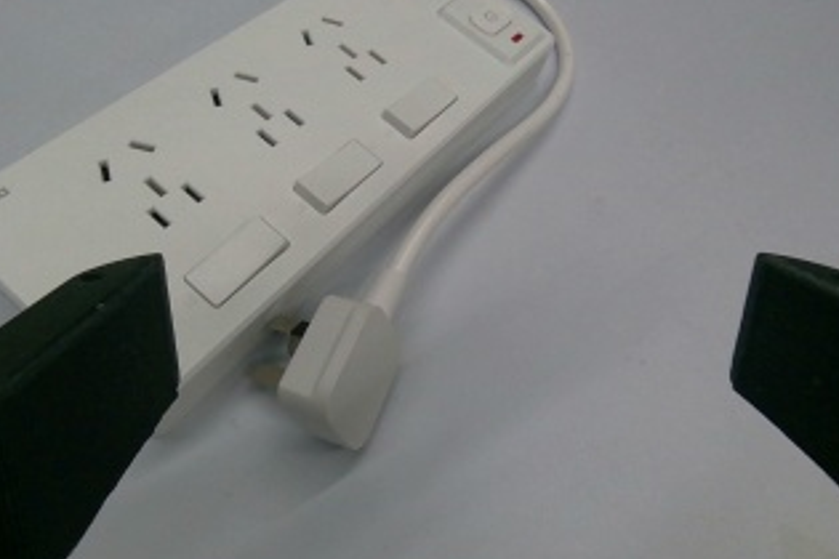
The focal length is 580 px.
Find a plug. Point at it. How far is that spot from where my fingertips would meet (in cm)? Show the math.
Where the fingertips would meet: at (467, 279), depth: about 11.2 cm
Plug: at (334, 384), depth: about 14.7 cm
Ahead = object depth - fingertip depth = 14.7 - 11.2 = 3.5 cm
Right of the fingertips: about -3.1 cm
Down from the fingertips: about 2.7 cm
Distance = sqrt(ahead^2 + right^2 + down^2) = sqrt(3.5^2 + (-3.1)^2 + 2.7^2) = 5.4 cm
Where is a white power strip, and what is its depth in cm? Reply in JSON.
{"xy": [241, 169], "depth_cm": 18.2}
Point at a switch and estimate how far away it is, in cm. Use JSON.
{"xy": [430, 99], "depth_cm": 20.9}
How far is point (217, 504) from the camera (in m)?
0.16
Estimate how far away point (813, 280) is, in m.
0.08
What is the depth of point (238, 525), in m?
0.16
